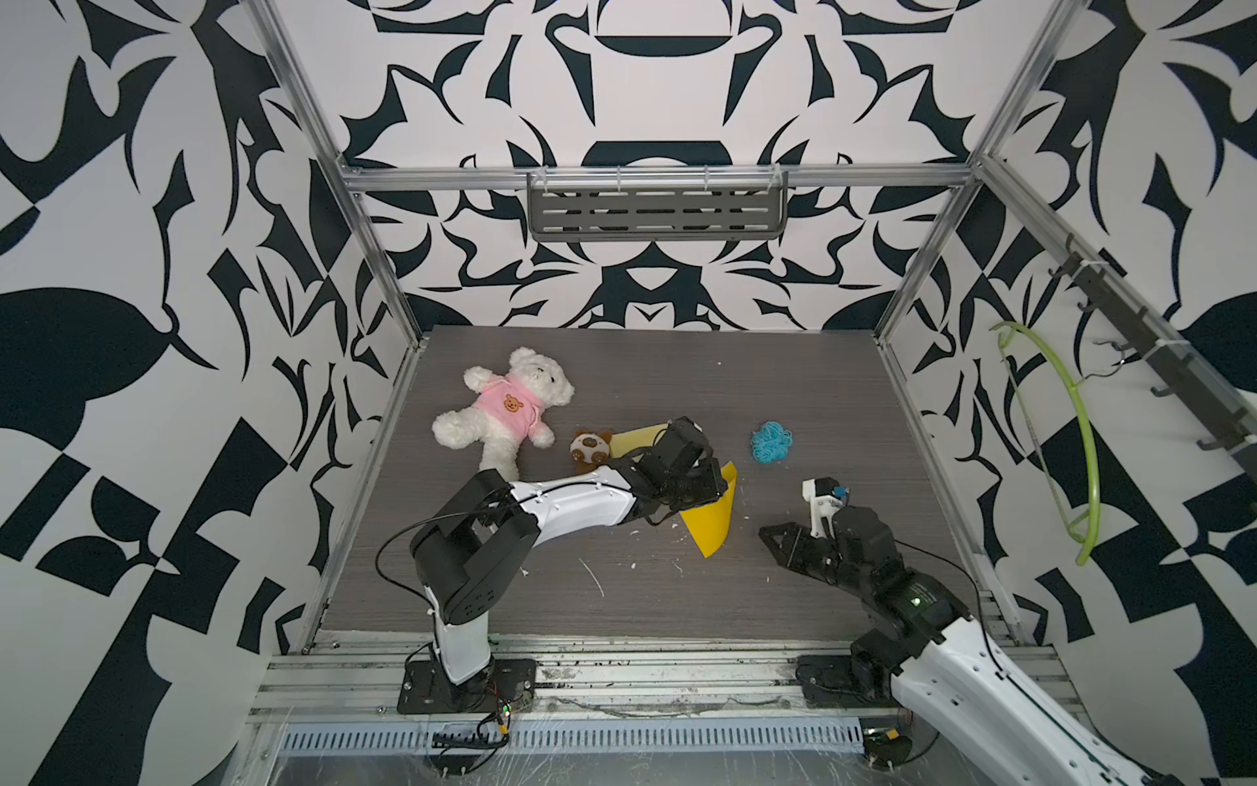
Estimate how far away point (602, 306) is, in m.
1.21
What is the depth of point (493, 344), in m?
1.23
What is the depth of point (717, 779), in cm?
68.9
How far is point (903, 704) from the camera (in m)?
0.64
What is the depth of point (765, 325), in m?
1.26
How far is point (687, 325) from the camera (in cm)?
125.5
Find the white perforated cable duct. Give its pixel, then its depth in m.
(292, 739), 0.711 m
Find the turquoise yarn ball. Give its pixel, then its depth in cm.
(770, 443), 99.9 cm
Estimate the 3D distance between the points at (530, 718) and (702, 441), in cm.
47.6
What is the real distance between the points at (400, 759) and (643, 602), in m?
0.41
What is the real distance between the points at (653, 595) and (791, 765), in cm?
29.6
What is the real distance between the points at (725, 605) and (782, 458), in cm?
31.4
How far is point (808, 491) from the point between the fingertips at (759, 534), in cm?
11.0
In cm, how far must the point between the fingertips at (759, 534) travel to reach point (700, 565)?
13.4
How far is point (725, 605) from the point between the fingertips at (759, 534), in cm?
14.3
